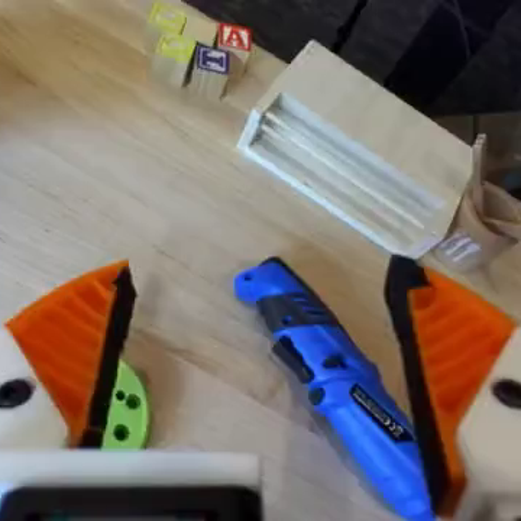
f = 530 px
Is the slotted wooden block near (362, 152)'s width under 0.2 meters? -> Yep
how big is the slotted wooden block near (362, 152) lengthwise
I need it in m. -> 0.184
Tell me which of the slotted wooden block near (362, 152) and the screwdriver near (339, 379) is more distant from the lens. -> slotted wooden block
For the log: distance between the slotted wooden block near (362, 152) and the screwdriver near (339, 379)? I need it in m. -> 0.196
